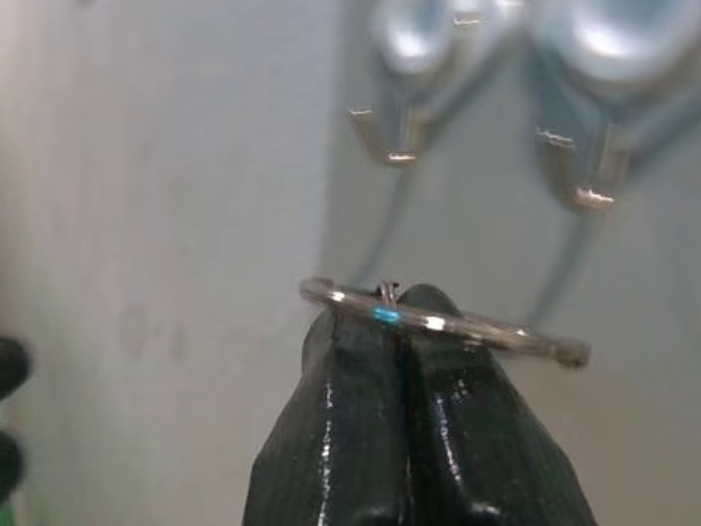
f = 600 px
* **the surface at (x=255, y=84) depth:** 27.5 centimeters.
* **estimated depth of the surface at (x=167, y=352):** 41.4 centimeters.
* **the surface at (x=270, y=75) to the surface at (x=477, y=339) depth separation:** 18.5 centimeters.
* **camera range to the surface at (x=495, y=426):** 6.5 centimeters.
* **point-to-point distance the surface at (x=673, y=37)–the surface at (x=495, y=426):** 8.5 centimeters.
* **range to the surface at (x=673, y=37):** 10.9 centimeters.
